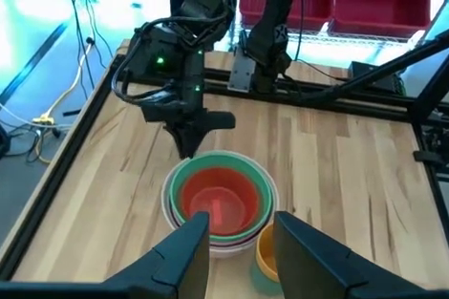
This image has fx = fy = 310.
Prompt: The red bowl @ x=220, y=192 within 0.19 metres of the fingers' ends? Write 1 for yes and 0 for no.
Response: 0

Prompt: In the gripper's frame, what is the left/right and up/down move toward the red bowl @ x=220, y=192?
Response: right: 0.004 metres / down: 0.149 metres

